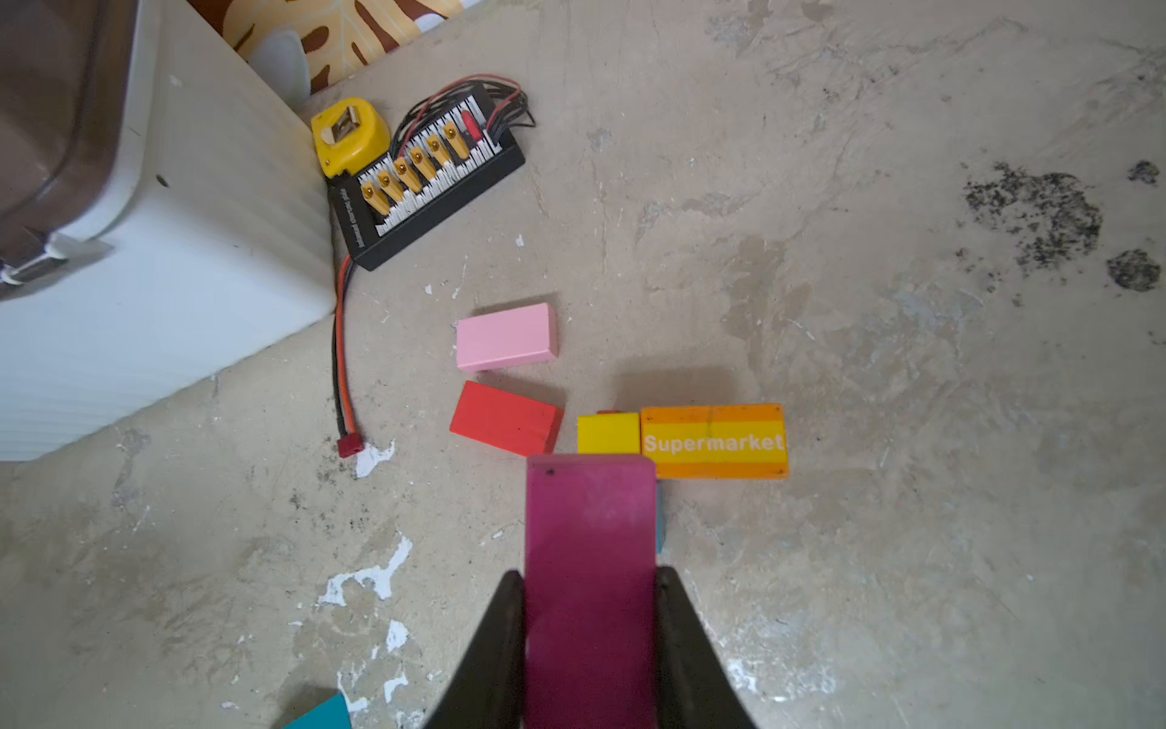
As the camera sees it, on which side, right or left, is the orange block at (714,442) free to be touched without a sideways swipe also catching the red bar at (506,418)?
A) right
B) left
A)
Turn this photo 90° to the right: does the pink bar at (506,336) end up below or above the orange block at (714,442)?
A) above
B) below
A)
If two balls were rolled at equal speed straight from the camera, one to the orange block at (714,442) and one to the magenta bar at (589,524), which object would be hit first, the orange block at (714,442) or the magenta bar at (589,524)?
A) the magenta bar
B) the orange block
A)
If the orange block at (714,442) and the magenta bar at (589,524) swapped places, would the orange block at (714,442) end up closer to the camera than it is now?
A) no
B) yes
B)
